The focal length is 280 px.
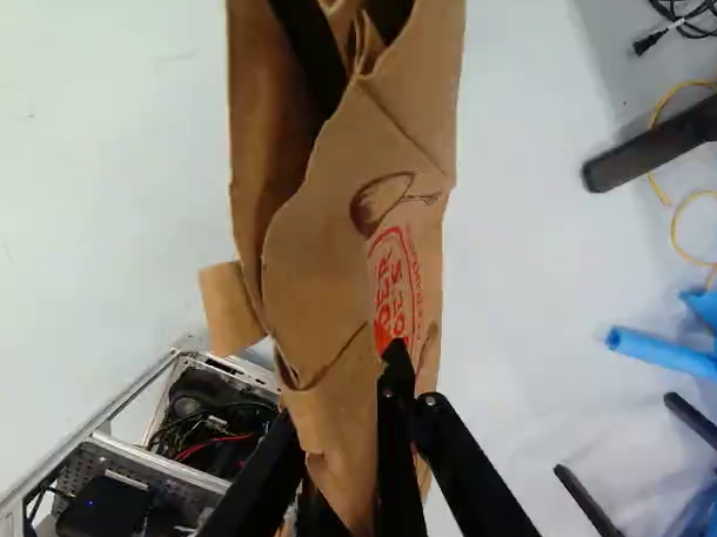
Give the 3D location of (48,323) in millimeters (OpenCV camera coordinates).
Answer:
(-746, 134, 670)

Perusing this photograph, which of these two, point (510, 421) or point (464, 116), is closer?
point (464, 116)

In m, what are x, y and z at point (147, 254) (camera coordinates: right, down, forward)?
(-0.460, -0.029, 0.624)

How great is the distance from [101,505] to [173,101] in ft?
2.100

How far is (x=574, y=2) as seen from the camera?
48.8 cm

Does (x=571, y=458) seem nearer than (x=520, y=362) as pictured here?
No

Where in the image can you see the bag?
(334,236)

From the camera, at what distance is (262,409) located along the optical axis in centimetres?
57.1

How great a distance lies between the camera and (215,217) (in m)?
0.601

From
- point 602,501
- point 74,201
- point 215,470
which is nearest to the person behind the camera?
point 215,470

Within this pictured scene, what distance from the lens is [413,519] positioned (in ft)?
0.255

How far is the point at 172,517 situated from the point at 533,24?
37.68 inches

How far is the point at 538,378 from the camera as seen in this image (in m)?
0.681

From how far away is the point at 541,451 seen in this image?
0.741 meters

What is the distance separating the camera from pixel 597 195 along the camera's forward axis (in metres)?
0.570

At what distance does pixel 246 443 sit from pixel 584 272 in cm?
82.0

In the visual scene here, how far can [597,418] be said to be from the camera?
2.334 feet

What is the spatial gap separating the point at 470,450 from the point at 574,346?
2.470 ft
